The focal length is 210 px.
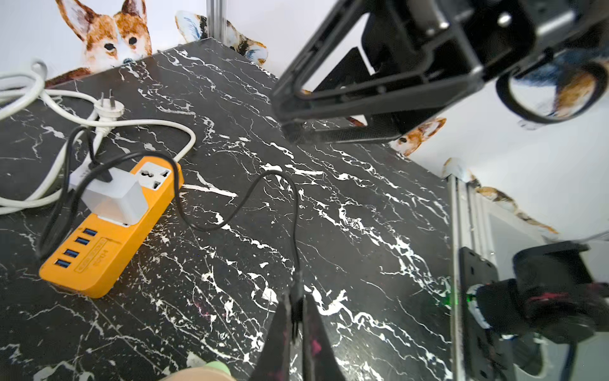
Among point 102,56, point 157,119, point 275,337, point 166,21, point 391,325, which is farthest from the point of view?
point 166,21

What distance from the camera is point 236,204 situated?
31.5cm

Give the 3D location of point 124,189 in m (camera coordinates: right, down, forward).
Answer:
(-0.163, 0.003, 0.200)

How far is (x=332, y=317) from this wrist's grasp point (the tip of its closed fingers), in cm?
20.7

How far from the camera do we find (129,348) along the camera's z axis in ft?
0.656

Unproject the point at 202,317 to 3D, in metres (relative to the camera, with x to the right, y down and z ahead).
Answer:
(-0.103, 0.133, 0.229)

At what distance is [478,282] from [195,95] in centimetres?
60.0

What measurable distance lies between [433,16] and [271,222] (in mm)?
278

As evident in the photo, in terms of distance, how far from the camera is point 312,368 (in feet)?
0.198

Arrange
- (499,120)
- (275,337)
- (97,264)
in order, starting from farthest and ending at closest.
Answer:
(499,120) → (97,264) → (275,337)

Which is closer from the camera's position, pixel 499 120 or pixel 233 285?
pixel 233 285

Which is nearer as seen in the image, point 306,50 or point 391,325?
point 306,50

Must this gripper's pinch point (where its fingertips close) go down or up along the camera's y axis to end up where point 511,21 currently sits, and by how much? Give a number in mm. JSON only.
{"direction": "up", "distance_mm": 103}

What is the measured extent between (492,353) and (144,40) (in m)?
0.798

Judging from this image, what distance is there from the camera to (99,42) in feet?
1.282

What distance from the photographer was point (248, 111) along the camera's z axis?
44.0 cm

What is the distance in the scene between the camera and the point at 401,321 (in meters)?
0.292

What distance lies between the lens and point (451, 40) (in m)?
0.072

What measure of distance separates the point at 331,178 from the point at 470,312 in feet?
0.943

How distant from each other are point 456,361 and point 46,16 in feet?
2.451

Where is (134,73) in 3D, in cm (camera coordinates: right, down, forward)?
(-31.2, -19.9, 40.5)

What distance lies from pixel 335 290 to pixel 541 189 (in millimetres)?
526

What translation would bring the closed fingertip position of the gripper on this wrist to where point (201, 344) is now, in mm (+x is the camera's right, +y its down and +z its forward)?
(-98, 101, 121)

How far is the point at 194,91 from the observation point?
1.395ft

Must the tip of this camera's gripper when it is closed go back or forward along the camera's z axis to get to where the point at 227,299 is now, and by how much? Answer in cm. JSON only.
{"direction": "forward", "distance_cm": 15.0}

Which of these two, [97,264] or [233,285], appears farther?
[233,285]

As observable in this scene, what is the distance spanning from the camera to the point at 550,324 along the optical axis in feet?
0.801
